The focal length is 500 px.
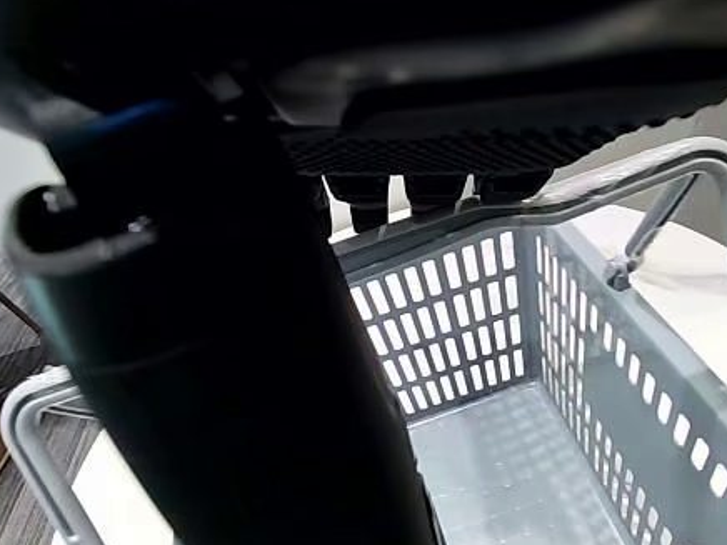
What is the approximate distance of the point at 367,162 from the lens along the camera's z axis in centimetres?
8.3

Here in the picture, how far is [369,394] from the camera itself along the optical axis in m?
0.073

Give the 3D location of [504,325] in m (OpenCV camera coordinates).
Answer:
(0.120, 0.045, 0.416)

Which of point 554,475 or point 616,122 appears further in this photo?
point 554,475

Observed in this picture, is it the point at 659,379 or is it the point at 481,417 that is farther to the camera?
the point at 481,417

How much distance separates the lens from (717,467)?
19.0 cm

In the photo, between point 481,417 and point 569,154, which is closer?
point 569,154

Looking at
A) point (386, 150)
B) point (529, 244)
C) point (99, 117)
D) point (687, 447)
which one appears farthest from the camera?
point (529, 244)

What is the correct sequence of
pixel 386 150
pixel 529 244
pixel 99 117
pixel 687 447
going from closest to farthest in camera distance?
1. pixel 99 117
2. pixel 386 150
3. pixel 687 447
4. pixel 529 244

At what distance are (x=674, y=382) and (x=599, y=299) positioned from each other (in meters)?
0.077

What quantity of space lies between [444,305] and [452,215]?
266mm

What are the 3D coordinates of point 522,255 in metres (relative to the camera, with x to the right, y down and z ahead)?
(0.119, -0.012, 0.370)

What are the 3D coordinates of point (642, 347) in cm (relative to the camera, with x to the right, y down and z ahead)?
(13.7, 3.7, 23.5)

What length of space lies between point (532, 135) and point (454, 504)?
38.2cm

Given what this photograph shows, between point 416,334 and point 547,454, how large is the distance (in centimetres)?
14.8

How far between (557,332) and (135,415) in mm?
349

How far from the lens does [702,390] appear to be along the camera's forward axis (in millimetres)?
195

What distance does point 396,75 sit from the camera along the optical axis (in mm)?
62

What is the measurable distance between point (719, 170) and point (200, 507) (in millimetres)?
172

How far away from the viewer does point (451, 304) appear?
403mm

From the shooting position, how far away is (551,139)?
0.251ft

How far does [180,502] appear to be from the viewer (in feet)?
0.217

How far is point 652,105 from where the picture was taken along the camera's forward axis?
2.58 inches
